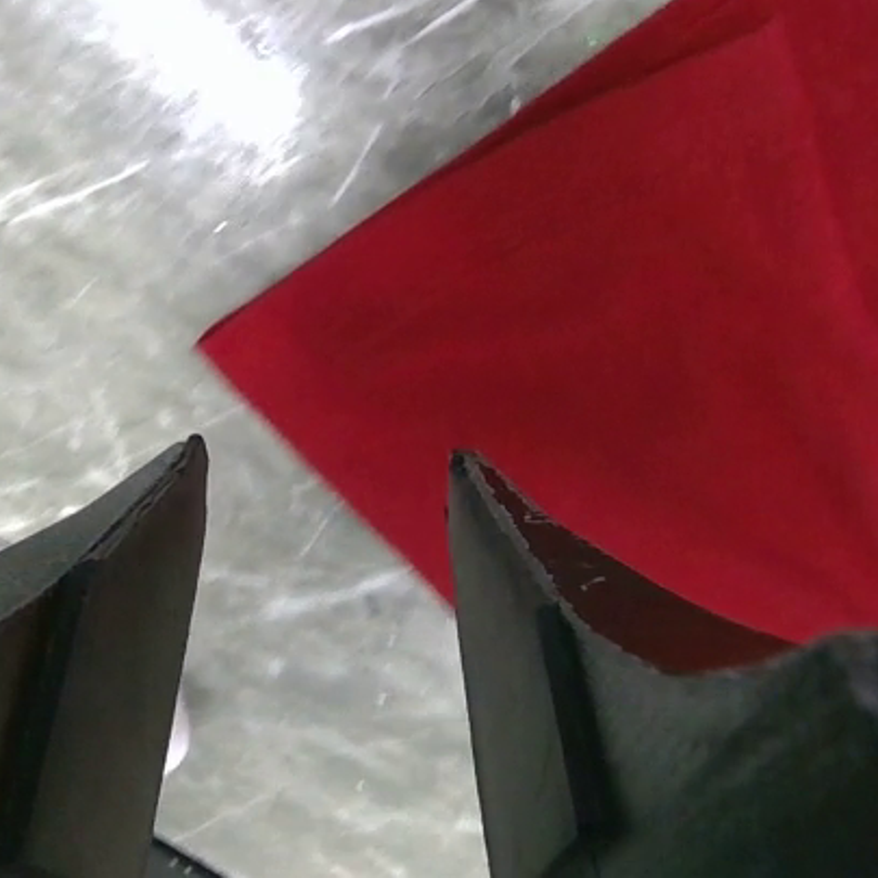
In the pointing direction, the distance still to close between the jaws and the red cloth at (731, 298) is 4.7 cm.
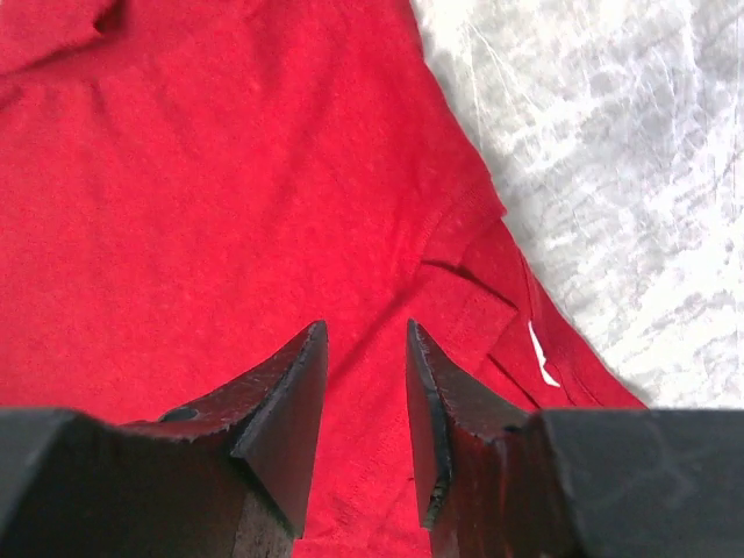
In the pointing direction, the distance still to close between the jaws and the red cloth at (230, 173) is 12.1 cm.
